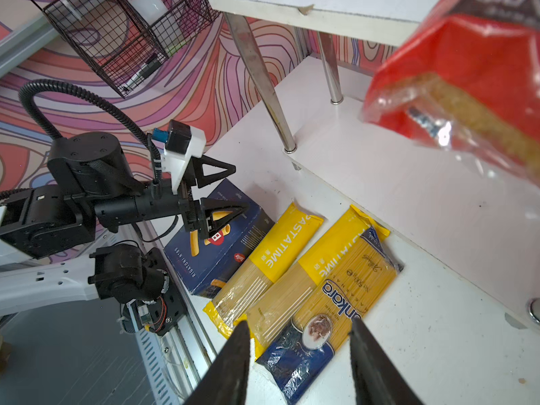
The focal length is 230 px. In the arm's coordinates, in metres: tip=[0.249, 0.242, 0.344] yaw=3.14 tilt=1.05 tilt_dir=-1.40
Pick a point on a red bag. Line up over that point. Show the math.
Red bag: pixel (508, 80)
Where the gripper would land: (350, 345)
Error right in the image ≈ 0.079 m
Error up in the image ≈ 0.054 m
Image right, in the arm's axes = (cos(yaw), sin(yaw)) = (cos(3.14), sin(3.14)) = (-1.000, 0.002)
Image up, in the arm's axes = (-sin(yaw), cos(yaw)) = (-0.002, -1.000)
Move = error right × image right + error up × image up = 0.079 × (-1.000, 0.002) + 0.054 × (-0.002, -1.000) = (-0.079, -0.054) m
Target = tip + move = (0.249, 0.242) + (-0.079, -0.054) = (0.170, 0.188) m
Distance to move = √((-0.079)² + (-0.054)²) = 0.096 m
Already lined up (within 0.02 m)? 0.096 ≥ 0.02, so no
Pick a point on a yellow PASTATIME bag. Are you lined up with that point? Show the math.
Yellow PASTATIME bag: pixel (289, 235)
Where the gripper would land: (350, 345)
Error right in the image ≈ -0.095 m
Error up in the image ≈ 0.180 m
Image right, in the arm's axes = (cos(yaw), sin(yaw)) = (cos(3.14), sin(3.14)) = (-1.000, 0.002)
Image up, in the arm's axes = (-sin(yaw), cos(yaw)) = (-0.002, -1.000)
Move = error right × image right + error up × image up = -0.095 × (-1.000, 0.002) + 0.180 × (-0.002, -1.000) = (0.095, -0.180) m
Target = tip + move = (0.249, 0.242) + (0.095, -0.180) = (0.344, 0.062) m
Distance to move = √(0.095² + (-0.180)²) = 0.204 m
Lined up (within 0.02 m)? 0.204 ≥ 0.02, so no
